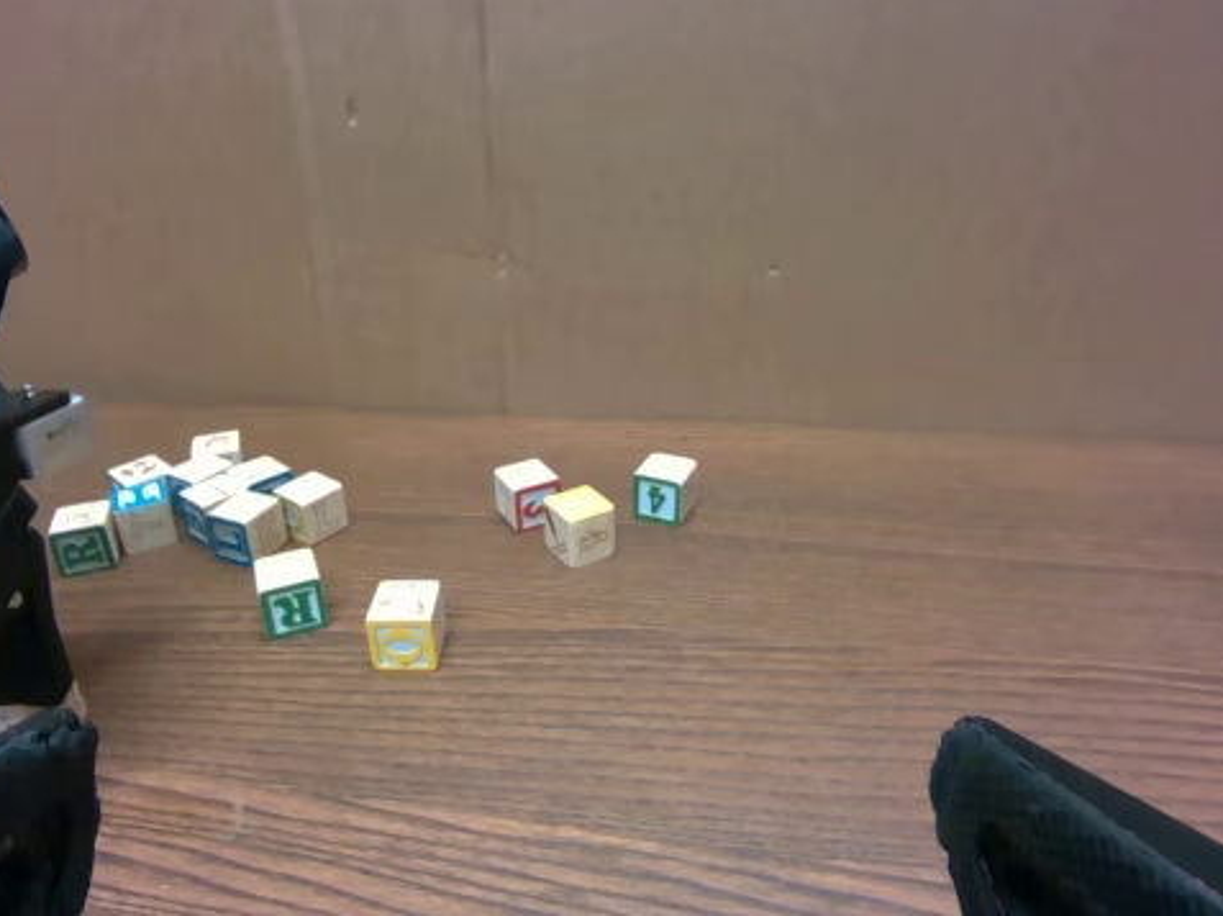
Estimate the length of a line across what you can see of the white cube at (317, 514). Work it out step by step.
True span ~ 3.8 cm
Edges: (304, 476), (325, 537)
Apparent span = sqrt((325 - 304)**2 + (537 - 476)**2) = 65 px
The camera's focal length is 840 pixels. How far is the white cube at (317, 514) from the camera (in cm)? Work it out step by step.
Distance = focal length * true span / apparent span = 840 * 3.8 / 65 = 49.1 cm
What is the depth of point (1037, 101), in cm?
49.1
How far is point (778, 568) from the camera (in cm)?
44.4
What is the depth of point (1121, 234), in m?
0.511
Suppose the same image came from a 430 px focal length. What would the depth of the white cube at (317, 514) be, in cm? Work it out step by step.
Distance = focal length * true span / apparent span = 430 * 3.8 / 65 = 25.1 cm
